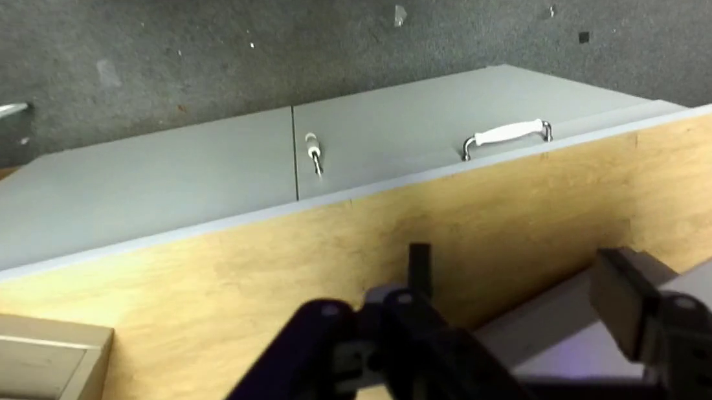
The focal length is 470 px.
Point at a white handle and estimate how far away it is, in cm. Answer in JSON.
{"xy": [510, 131], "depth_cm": 66.1}
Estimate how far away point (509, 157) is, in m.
0.574
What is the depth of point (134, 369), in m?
0.550
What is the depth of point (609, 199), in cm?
62.9
